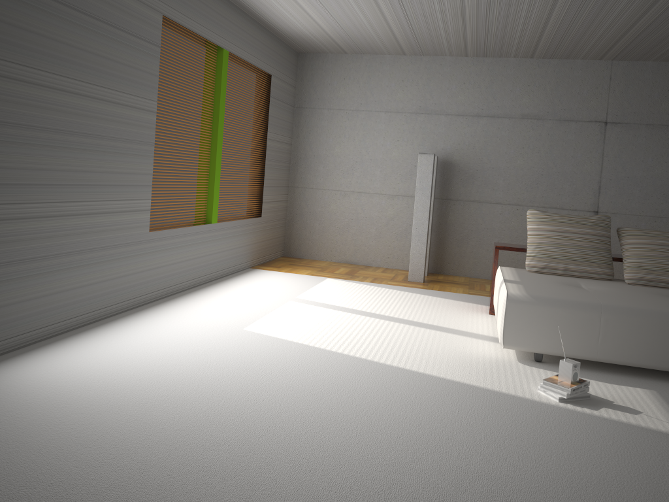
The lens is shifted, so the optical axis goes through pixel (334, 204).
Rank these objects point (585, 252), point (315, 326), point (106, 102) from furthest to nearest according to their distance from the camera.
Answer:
point (585, 252), point (315, 326), point (106, 102)

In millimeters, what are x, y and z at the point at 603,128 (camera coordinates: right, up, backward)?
(3650, 1036, -7841)

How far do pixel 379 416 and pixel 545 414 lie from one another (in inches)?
40.0

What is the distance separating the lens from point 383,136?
8.57 metres

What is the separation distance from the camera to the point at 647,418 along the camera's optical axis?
135 inches

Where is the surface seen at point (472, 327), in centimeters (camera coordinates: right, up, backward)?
(127, -113, -533)

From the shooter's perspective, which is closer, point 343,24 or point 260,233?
point 343,24

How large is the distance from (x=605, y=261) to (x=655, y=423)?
226 cm

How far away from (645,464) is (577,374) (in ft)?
2.88

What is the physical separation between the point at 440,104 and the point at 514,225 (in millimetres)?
2013

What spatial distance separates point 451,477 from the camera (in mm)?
2558

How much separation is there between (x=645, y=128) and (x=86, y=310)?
7.14 metres

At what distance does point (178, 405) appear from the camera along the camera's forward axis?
122 inches

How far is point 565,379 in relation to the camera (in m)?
3.68

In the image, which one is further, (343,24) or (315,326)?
(343,24)

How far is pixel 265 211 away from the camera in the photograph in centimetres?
804

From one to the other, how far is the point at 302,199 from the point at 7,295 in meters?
5.51

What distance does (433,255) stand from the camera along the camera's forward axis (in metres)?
8.44

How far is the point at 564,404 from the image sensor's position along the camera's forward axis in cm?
355

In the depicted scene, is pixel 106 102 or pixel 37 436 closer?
pixel 37 436

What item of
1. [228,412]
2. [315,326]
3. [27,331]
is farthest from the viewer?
[315,326]

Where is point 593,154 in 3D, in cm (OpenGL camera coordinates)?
(353, 68, -788)

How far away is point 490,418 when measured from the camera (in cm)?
325
